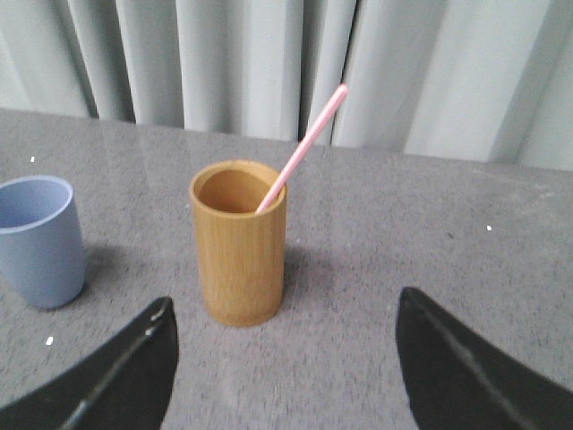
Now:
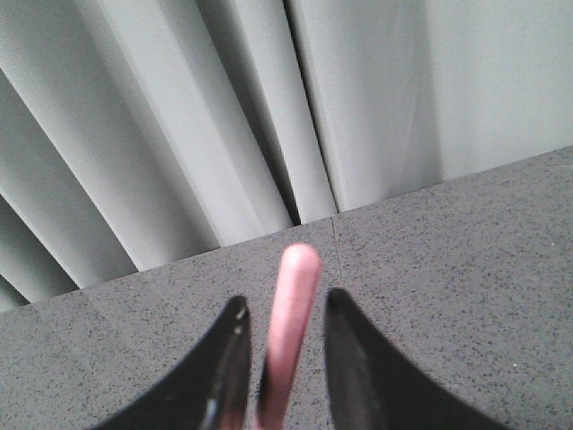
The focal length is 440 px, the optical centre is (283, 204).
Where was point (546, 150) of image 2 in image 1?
[468, 158]
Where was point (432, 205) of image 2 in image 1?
[388, 161]
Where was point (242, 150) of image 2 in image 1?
[291, 77]
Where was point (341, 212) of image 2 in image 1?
[332, 145]
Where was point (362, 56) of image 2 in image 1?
[387, 52]
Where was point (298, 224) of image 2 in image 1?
[301, 141]
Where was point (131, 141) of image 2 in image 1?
[222, 40]
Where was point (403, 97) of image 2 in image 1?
[400, 88]
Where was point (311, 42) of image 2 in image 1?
[362, 30]
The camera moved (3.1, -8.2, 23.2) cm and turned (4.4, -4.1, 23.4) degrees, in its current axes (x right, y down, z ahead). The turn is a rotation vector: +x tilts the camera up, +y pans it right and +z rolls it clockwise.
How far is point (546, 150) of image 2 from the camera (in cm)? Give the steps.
In image 1: (468, 158)
Lens distortion: small
Without the rotation = (468, 158) rotated by (-4.4, 4.1, -23.4) degrees = (475, 113)
Disparity in x = 475 - 546 = -71 px
Pixels from centre = 475 - 283 = 192 px
Depth = (focal length * move right - pixels from centre * move ahead) / disparity = (440 * 3.1 - 192 * 23.2) / (-71) = (1364 - 4454.4) / (-71) = -3090.4 / (-71) = 43.5 cm
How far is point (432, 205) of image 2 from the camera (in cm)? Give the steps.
In image 1: (388, 161)
Lens distortion: small
Without the rotation = (388, 161) rotated by (-4.4, 4.1, -23.4) degrees = (401, 149)
Disparity in y = 149 - 205 = -56 px
Pixels from centre = 149 - 204 = -55 px
Depth = (focal length * move down - pixels from centre * move ahead) / disparity = (440 * (-8.2) - (-55) * 23.2) / (-56) = (-3608 - (-1276)) / (-56) = -2332 / (-56) = 41.6 cm
